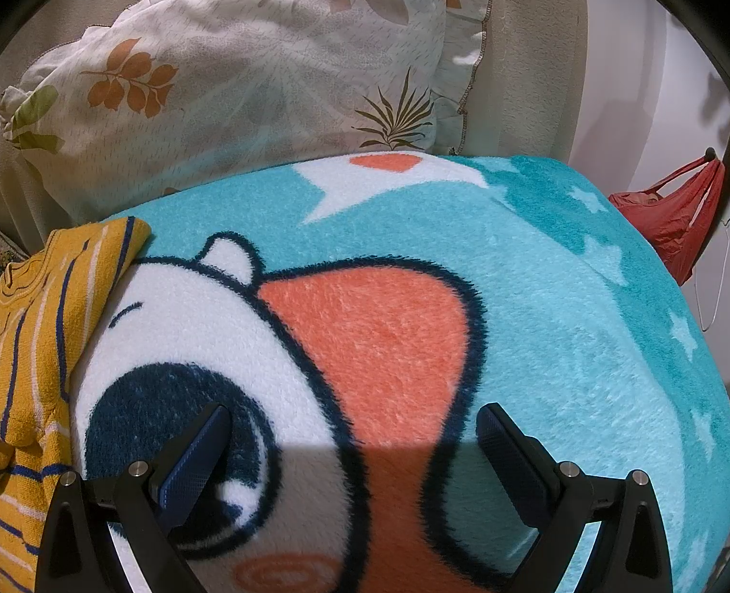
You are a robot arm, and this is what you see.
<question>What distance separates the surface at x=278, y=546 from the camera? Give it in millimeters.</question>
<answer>73 mm.</answer>
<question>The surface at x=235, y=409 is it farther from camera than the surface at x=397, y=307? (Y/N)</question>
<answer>N</answer>
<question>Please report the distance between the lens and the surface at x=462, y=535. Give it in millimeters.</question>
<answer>The surface at x=462, y=535 sits about 77 mm away.</answer>
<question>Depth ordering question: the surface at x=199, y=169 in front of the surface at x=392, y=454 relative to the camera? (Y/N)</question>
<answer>N</answer>
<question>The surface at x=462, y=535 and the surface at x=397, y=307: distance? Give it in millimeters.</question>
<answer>105 mm</answer>
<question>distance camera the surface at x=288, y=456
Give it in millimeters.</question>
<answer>Roughly 96 mm.</answer>
